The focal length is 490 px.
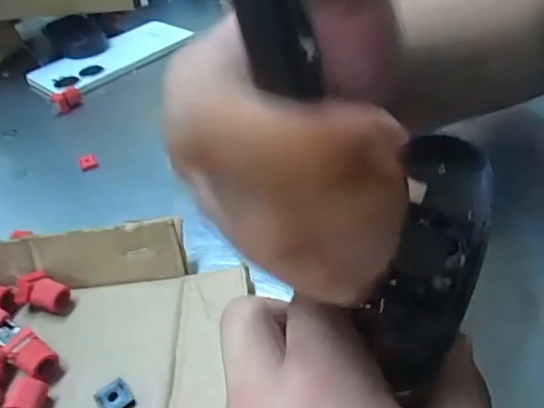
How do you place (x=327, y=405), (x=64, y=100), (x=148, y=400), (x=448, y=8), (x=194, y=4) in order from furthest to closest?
1. (x=194, y=4)
2. (x=64, y=100)
3. (x=448, y=8)
4. (x=148, y=400)
5. (x=327, y=405)

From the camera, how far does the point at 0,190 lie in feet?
1.452

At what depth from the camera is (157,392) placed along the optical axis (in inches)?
8.44

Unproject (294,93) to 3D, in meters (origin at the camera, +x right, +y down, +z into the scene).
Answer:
(0.007, -0.033, 0.146)

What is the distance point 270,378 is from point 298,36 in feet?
0.327

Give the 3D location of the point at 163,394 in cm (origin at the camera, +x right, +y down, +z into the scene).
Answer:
(-4.7, 8.2, 21.3)

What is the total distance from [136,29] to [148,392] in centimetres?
43.2

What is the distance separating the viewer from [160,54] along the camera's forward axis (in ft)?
1.606

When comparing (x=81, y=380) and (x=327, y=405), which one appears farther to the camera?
(x=81, y=380)

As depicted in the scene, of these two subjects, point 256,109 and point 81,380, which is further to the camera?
point 81,380

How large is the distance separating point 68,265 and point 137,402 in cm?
8.7

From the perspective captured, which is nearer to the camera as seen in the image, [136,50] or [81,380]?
[81,380]

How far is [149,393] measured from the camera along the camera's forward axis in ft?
0.703

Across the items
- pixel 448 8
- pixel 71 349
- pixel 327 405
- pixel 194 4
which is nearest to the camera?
pixel 327 405

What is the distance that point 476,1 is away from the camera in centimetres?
27.2

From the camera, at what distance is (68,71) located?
0.471m

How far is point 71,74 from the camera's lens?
465 millimetres

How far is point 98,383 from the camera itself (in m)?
0.222

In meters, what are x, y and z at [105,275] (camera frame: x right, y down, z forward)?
(-0.088, 0.038, 0.260)

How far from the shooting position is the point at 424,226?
21.4cm

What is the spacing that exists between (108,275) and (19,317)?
1.86 inches

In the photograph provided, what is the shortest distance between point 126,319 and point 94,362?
2.6cm

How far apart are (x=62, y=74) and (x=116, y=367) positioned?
337mm
